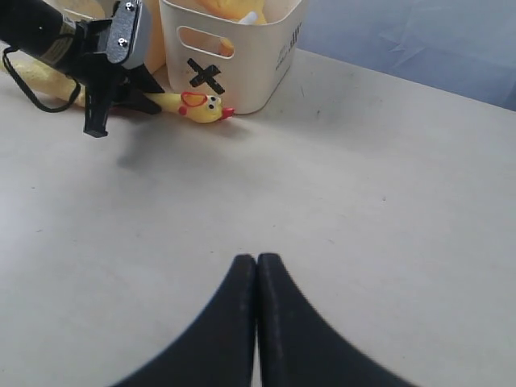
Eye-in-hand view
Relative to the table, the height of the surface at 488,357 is 0.0 centimetres.
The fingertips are 24.4 centimetres off the table.
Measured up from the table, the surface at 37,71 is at 4.3 centimetres.
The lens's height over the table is 35.1 centimetres.
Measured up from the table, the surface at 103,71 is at 11.0 centimetres.
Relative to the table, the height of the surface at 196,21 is 13.3 centimetres.
